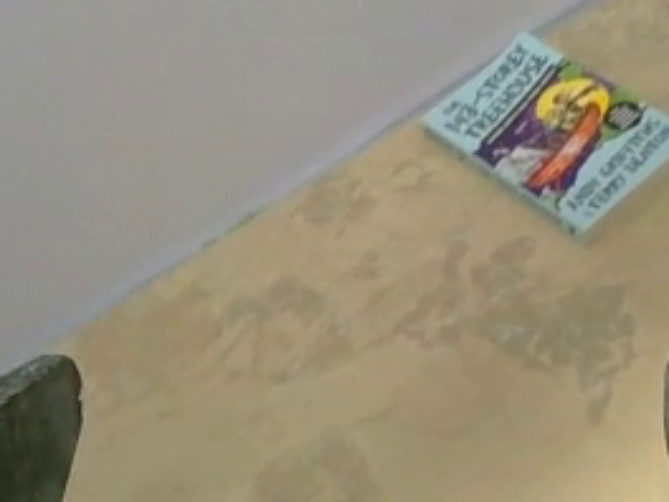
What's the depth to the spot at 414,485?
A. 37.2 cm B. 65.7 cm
B
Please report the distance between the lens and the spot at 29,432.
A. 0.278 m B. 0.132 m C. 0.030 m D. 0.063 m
B
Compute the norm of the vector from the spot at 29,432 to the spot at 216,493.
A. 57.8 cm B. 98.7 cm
A
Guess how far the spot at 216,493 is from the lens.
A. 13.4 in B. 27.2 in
B
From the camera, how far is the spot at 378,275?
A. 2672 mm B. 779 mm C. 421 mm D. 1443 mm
B
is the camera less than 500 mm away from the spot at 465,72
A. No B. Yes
A
